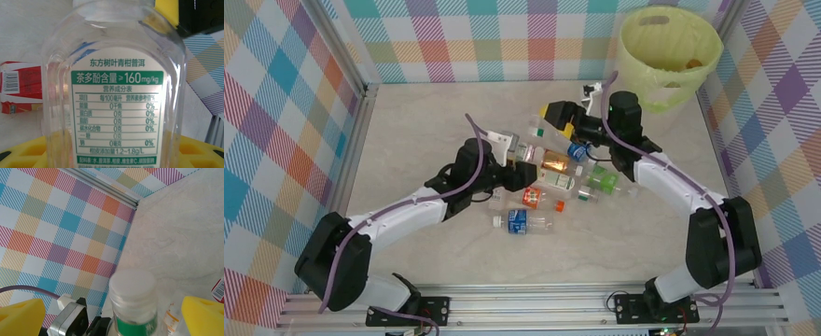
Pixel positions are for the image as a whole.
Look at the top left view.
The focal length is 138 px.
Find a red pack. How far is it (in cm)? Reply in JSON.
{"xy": [17, 85], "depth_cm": 17.6}
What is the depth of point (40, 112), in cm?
23.4
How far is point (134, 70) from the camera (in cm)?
4.9
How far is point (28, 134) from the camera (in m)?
0.210
